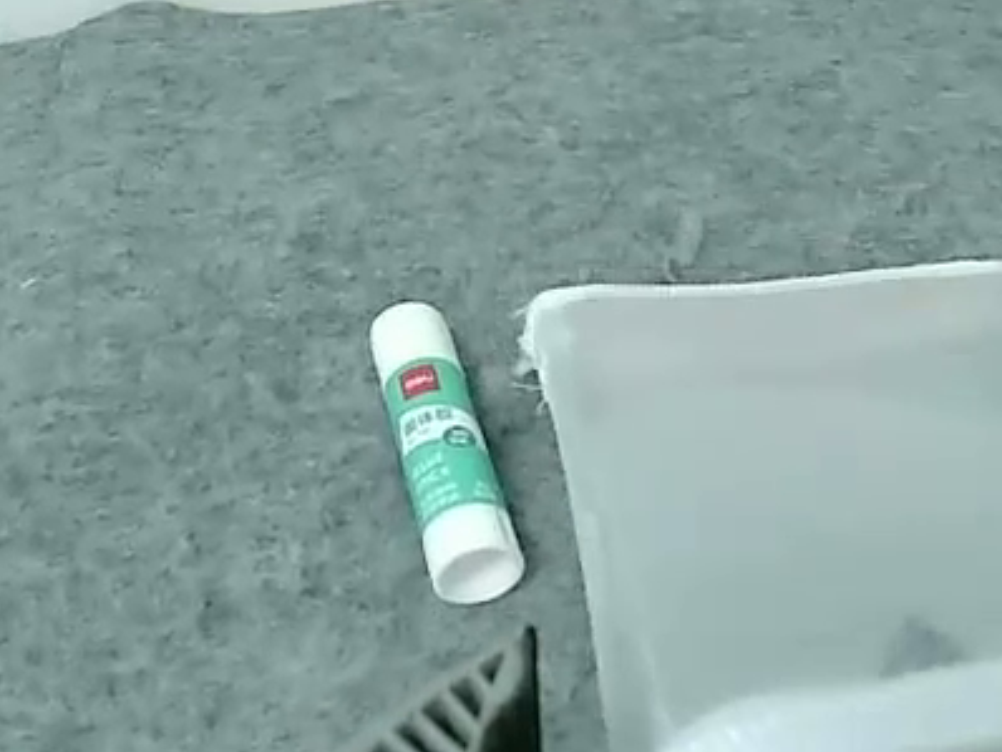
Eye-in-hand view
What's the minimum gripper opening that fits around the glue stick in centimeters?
2.2
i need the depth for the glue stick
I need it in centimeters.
28.1
